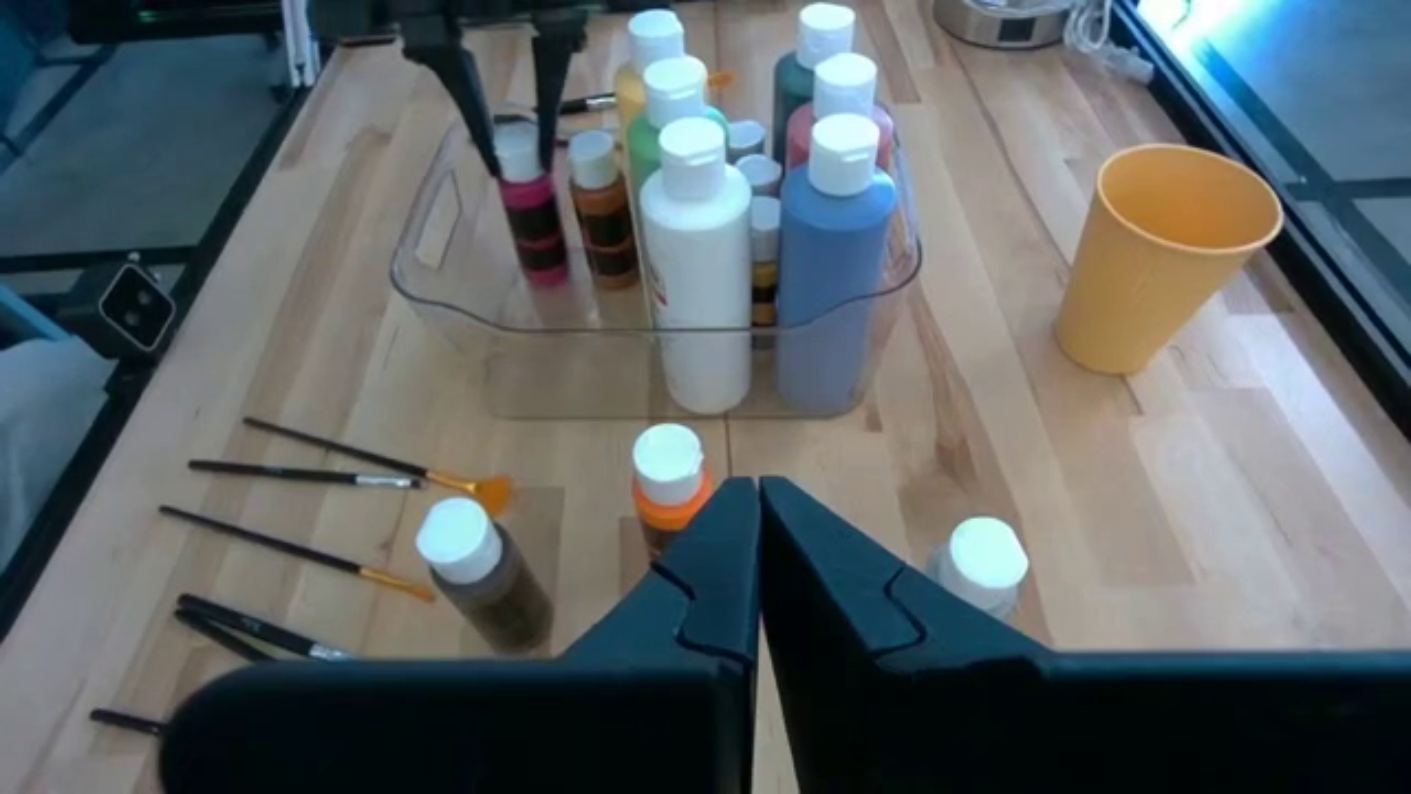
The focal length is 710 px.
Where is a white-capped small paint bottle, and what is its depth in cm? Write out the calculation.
Position in the image: (977, 565)
Edges: (949, 542), (1020, 581)
Span in pixels = √((1020 − 949)² + (581 − 542)²) = 81 px
True span ≈ 2.6 cm
Depth = focal length × true span / span in pixels = 710 × 2.6 / 81 = 22.8 cm
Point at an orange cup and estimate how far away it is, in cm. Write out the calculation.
Position in the image: (1182, 212)
Edges: (1094, 197), (1200, 303)
Span in pixels = √((1200 − 1094)² + (303 − 197)²) = 150 px
True span ≈ 7.5 cm
Depth = focal length × true span / span in pixels = 710 × 7.5 / 150 = 35.5 cm
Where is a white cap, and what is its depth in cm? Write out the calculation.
Position in the image: (457, 537)
Edges: (430, 511), (490, 570)
Span in pixels = √((490 − 430)² + (570 − 511)²) = 84 px
True span ≈ 3.1 cm
Depth = focal length × true span / span in pixels = 710 × 3.1 / 84 = 26.2 cm
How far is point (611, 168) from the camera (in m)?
0.400
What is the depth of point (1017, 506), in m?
0.365
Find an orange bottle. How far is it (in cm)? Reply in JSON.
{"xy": [673, 486], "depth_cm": 27.4}
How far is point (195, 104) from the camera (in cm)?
218.4
